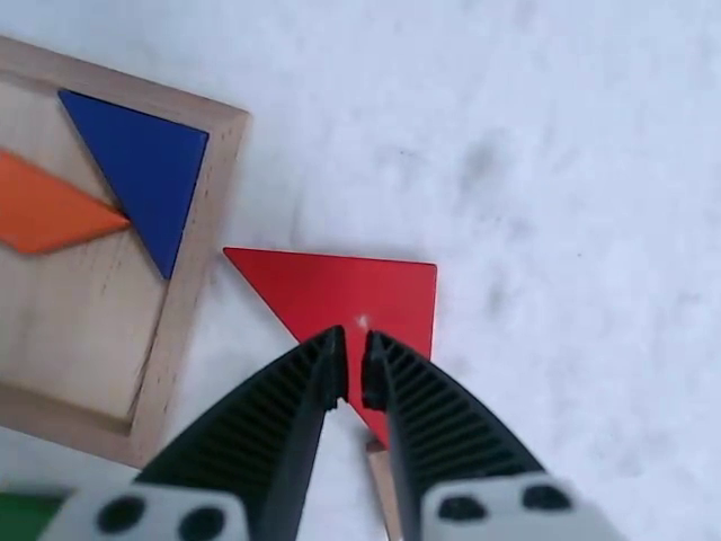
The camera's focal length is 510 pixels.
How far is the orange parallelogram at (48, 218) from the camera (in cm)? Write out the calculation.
Real size: about 2.6 cm
Edge pixels: (30, 254), (67, 182)
Apparent size = sqrt((67 - 30)^2 + (254 - 182)^2) = 81 px
Distance = focal length * real size / apparent size = 510 * 2.6 / 81 = 16.4 cm
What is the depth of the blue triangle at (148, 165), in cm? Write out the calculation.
Real size: about 3.4 cm
Edge pixels: (110, 187), (206, 133)
Apparent size = sqrt((206 - 110)^2 + (187 - 133)^2) = 110 px
Distance = focal length * real size / apparent size = 510 * 3.4 / 110 = 15.8 cm
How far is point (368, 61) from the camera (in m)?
0.16
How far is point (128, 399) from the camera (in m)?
0.17
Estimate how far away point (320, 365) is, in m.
0.11
